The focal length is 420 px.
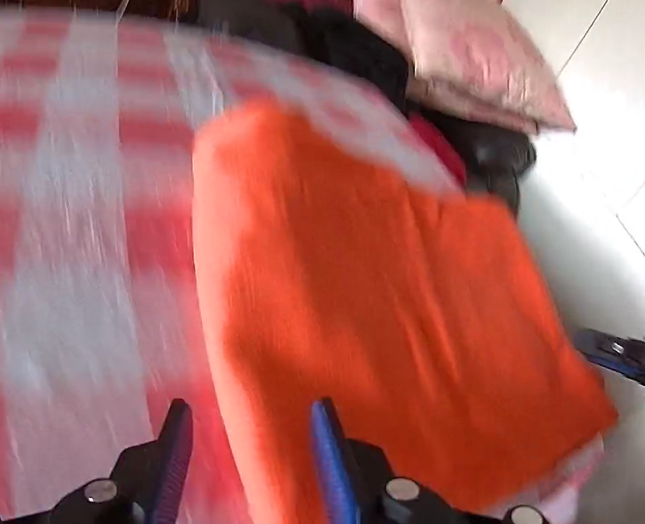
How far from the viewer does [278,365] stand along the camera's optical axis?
6.91 inches

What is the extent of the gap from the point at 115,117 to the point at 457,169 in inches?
27.55

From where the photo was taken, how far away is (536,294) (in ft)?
1.073

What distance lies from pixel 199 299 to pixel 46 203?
105mm

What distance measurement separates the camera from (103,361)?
0.157 meters

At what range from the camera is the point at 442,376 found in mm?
222

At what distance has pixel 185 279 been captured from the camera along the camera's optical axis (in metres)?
0.209

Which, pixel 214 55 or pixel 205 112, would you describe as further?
pixel 214 55

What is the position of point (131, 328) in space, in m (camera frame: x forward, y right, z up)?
(0.174, -0.086, -0.029)

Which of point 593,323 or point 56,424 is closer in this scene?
point 56,424

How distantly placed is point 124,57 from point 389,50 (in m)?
0.620

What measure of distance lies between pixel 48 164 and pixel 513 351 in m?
0.330

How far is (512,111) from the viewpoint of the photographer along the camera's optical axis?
37.95 inches

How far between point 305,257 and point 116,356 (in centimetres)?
10.7

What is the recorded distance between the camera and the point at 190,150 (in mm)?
292

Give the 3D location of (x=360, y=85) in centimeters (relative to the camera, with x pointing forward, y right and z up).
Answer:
(64.2, 6.9, 28.6)

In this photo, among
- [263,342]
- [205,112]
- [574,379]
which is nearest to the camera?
[263,342]

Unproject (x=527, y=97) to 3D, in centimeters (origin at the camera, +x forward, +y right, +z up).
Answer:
(90.2, 51.8, 41.3)

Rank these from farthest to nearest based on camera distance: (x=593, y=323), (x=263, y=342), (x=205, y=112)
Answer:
(x=593, y=323) → (x=205, y=112) → (x=263, y=342)

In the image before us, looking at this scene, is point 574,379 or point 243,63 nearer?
point 574,379

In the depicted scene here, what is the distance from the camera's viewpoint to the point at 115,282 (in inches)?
7.33

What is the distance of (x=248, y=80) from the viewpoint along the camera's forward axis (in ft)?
1.457

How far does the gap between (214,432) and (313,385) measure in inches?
1.86
